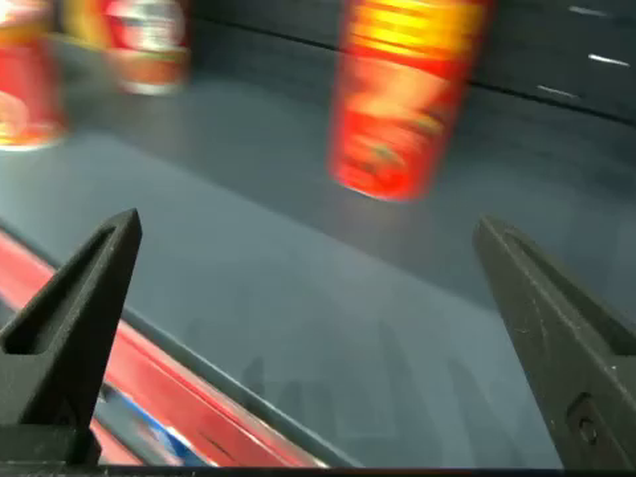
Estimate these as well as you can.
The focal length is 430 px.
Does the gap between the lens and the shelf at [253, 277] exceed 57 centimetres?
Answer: no
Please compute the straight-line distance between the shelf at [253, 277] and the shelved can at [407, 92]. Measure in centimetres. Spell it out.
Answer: sixteen centimetres
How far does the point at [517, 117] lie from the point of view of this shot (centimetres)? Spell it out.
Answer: thirty-nine centimetres
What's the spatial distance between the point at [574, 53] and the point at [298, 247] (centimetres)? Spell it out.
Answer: twenty-five centimetres
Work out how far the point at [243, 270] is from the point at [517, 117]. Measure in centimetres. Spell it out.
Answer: twenty-seven centimetres
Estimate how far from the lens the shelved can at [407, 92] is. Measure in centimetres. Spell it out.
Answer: thirty centimetres
